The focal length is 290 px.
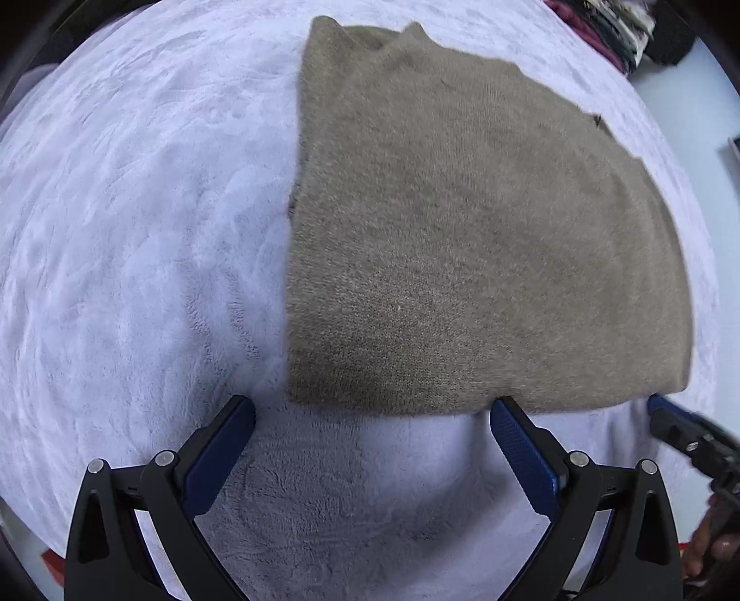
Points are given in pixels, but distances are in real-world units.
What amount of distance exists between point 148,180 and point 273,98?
81 millimetres

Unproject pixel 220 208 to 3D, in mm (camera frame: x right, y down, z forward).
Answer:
(-66, -47, 105)

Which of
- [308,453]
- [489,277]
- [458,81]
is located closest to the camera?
[308,453]

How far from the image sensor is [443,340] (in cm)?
11.0

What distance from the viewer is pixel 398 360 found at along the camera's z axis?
0.346 ft

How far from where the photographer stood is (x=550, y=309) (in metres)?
0.126

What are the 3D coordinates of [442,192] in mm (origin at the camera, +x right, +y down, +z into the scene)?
(33, -58, 122)

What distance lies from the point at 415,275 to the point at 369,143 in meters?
0.068

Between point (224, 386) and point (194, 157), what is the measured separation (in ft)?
0.362

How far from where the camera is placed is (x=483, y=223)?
125 millimetres

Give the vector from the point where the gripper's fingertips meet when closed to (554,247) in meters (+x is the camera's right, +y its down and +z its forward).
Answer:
(0.103, -0.074, 0.005)

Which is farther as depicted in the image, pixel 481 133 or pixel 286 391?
pixel 481 133

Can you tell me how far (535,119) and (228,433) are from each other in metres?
0.272

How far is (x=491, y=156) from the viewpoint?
13.6 centimetres

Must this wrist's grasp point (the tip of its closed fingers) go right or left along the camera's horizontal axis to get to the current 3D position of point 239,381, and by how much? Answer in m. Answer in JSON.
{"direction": "left", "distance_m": 0.050}

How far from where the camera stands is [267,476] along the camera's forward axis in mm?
92

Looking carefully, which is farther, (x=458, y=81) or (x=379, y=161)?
(x=458, y=81)

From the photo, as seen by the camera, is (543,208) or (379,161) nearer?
(379,161)

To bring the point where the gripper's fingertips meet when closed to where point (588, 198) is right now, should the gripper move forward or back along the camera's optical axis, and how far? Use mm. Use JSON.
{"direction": "forward", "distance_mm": 27}

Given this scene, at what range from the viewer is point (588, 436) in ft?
0.397

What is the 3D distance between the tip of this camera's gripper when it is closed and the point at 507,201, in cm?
12.0

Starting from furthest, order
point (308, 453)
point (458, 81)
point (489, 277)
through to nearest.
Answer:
point (458, 81), point (489, 277), point (308, 453)

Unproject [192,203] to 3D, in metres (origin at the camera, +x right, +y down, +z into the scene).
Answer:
(-0.081, -0.051, 0.102)

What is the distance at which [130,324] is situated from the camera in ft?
0.292

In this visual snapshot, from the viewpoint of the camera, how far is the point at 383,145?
0.387ft

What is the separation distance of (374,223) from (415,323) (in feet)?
0.142

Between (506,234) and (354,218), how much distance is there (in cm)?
7.6
